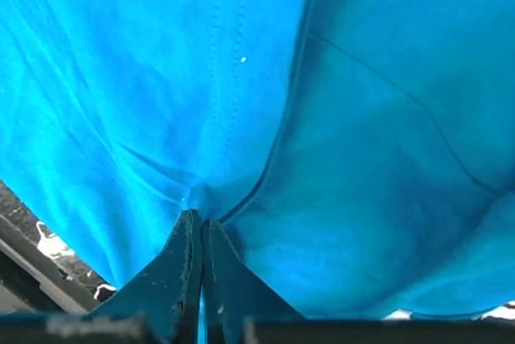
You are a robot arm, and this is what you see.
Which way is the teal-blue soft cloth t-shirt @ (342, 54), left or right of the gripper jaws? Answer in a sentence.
Measured against the claw, the teal-blue soft cloth t-shirt @ (342, 54) lies right.
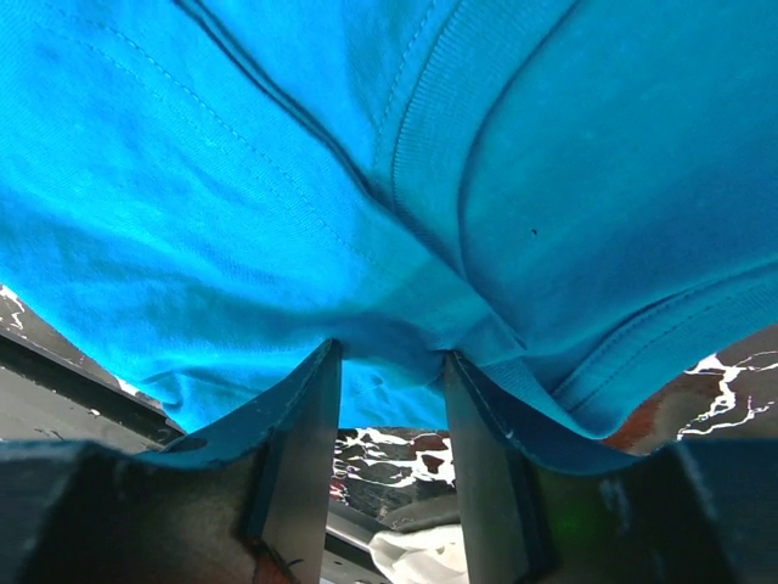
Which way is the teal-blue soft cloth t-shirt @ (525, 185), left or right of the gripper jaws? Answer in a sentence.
Measured against the claw, the teal-blue soft cloth t-shirt @ (525, 185) lies right.
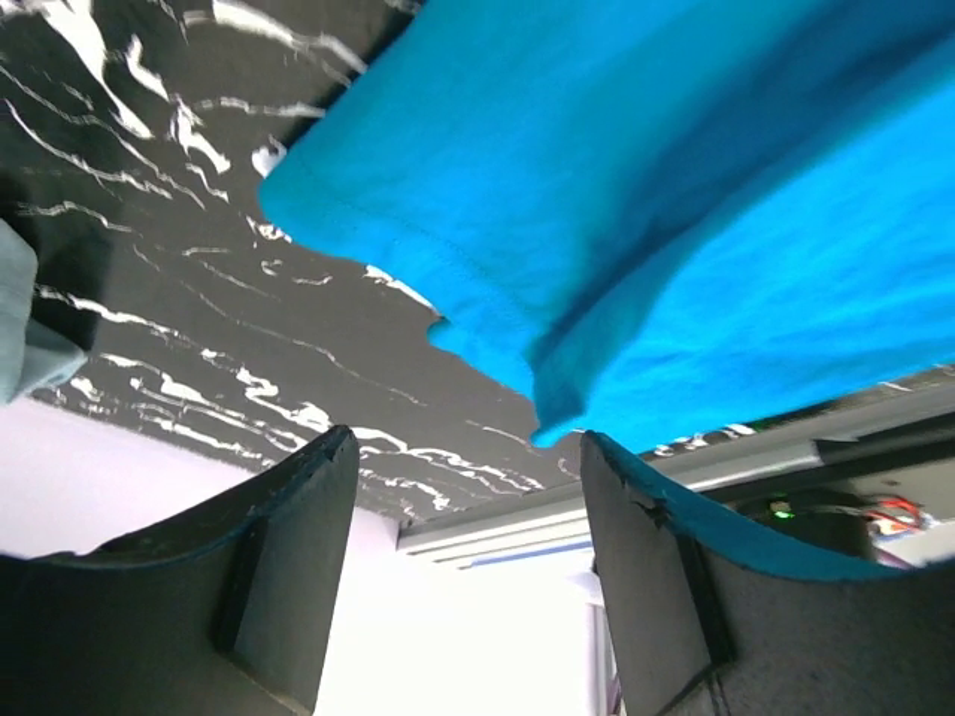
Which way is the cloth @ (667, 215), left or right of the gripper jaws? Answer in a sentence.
Measured against the claw, the cloth @ (667, 215) lies right.
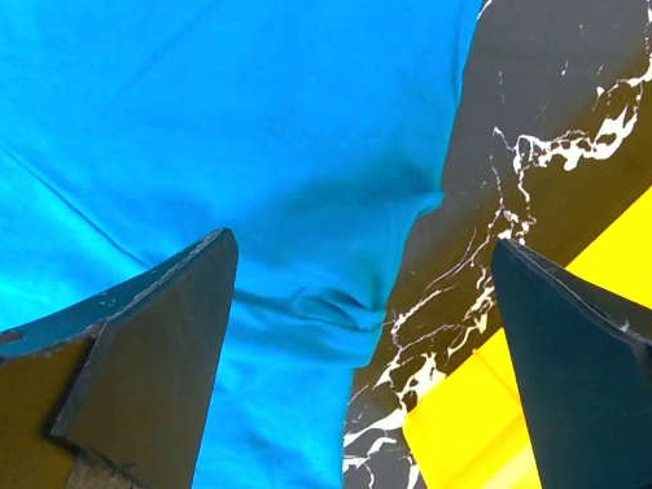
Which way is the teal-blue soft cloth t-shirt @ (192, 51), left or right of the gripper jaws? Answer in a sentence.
Measured against the claw, the teal-blue soft cloth t-shirt @ (192, 51) lies left.
